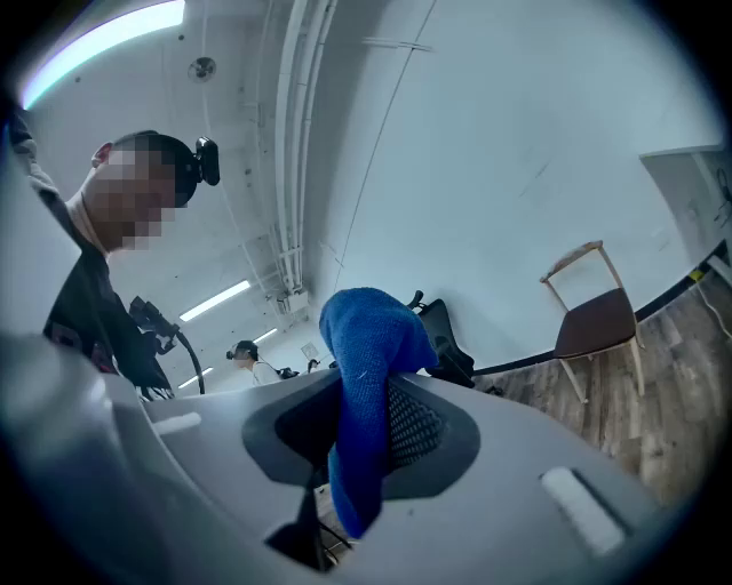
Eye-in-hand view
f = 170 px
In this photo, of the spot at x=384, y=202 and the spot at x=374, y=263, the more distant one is the spot at x=374, y=263.
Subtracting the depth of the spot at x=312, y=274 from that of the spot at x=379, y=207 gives -2.19 m.
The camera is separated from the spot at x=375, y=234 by 1.76 m.
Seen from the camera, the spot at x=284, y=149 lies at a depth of 1.24 m.
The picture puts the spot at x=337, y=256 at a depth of 2.55 m.
